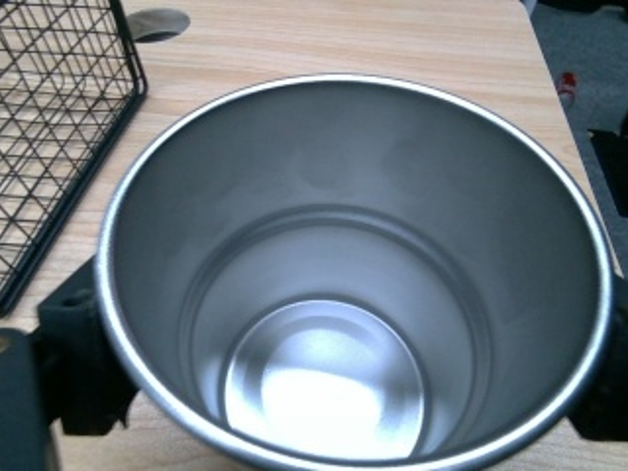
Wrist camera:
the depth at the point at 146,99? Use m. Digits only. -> 0.229
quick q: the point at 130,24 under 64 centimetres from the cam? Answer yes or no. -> Yes.
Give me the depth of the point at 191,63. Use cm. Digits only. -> 25.2
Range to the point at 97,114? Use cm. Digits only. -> 21.9
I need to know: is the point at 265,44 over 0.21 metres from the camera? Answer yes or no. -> Yes.
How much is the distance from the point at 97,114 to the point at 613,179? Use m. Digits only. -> 1.169
